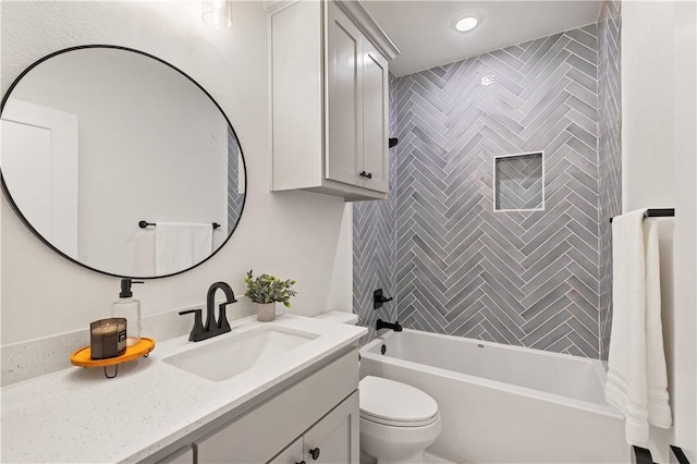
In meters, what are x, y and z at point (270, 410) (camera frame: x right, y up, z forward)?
(-0.21, -0.49, 0.87)

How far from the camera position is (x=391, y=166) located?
2941mm

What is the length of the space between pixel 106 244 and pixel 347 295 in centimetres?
145

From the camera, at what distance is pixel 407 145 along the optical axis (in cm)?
300

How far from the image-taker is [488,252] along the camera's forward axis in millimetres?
2633

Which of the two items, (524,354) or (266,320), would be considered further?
(524,354)

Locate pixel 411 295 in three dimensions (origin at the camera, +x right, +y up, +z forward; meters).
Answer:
(0.59, -0.60, 2.98)

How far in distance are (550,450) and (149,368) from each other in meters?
1.95

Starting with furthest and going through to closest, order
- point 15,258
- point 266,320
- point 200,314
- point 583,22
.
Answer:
point 583,22
point 266,320
point 200,314
point 15,258

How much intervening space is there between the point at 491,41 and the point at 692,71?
8.22ft

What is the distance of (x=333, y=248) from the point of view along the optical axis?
204cm

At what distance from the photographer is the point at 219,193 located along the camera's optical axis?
139 centimetres

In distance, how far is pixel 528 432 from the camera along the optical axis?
1.72 meters

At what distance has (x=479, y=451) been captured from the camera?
72.1 inches

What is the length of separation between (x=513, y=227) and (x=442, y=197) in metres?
0.62

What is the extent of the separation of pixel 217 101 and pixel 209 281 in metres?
0.77

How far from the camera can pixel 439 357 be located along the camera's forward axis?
2703mm

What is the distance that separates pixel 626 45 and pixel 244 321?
2.27m

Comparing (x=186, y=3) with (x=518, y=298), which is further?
(x=518, y=298)

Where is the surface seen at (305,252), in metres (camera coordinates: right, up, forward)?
(-0.25, -0.12, 1.82)

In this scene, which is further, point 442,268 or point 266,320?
point 442,268

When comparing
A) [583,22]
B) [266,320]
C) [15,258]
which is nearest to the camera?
[15,258]

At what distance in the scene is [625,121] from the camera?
1612 mm
